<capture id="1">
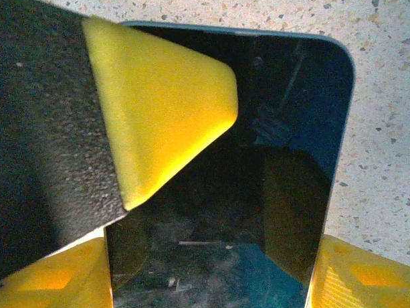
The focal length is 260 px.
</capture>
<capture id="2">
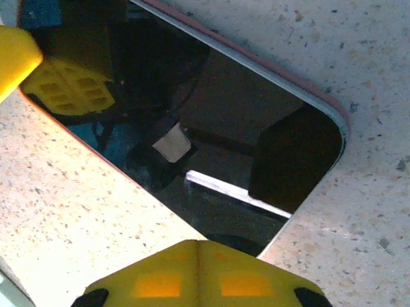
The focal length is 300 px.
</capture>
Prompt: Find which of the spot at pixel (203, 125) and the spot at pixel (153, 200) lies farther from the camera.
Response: spot at pixel (153, 200)

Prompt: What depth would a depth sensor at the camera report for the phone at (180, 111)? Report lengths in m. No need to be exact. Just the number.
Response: 0.12

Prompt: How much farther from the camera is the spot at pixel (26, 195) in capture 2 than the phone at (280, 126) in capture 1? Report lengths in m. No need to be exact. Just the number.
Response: 0.12

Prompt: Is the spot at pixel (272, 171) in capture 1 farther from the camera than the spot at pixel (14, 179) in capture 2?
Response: no

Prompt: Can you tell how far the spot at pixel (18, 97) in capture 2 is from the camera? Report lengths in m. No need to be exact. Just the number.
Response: 0.17

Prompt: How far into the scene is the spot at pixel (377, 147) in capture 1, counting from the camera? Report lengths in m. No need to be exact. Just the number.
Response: 0.13

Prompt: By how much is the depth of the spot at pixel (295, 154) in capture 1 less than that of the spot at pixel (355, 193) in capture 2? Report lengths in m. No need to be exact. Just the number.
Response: 0.03

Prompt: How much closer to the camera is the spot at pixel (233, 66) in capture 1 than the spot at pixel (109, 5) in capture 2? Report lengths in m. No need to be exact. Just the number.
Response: 0.04

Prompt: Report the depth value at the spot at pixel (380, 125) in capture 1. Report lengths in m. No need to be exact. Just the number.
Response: 0.13

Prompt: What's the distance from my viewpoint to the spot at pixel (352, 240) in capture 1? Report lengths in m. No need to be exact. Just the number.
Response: 0.14

